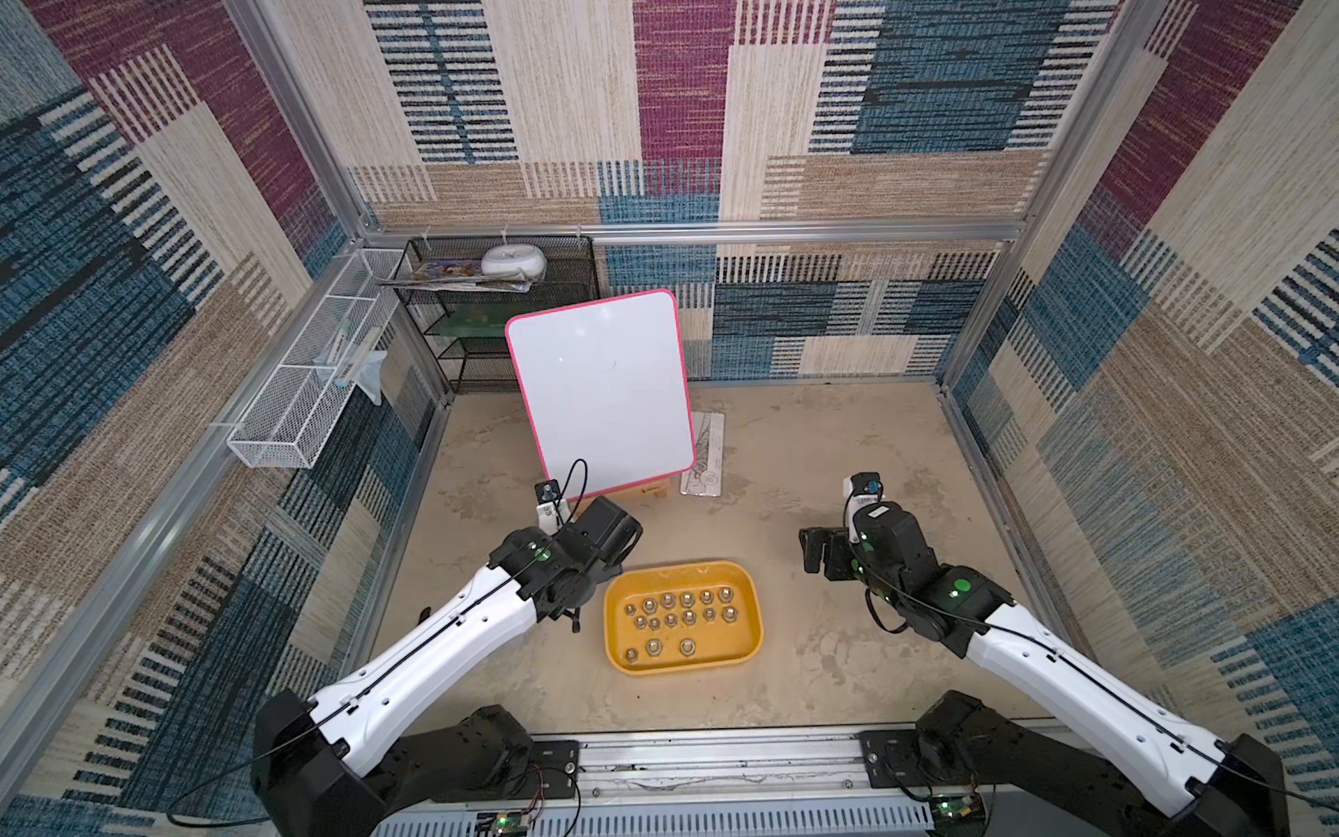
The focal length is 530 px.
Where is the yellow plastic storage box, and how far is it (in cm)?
(688, 616), 87.8 cm
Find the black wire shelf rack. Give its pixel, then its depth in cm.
(462, 292), 81.6 cm
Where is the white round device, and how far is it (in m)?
(522, 261), 0.901 m
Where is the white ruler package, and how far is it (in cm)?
(704, 478), 105.6 cm
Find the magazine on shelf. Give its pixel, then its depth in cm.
(434, 276), 92.5 cm
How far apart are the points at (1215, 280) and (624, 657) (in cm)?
93.3
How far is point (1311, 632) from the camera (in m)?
0.56
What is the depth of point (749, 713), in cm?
80.1
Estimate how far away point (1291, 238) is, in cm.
56.3
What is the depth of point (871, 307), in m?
1.12
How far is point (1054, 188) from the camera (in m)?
0.89
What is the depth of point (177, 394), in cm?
60.4
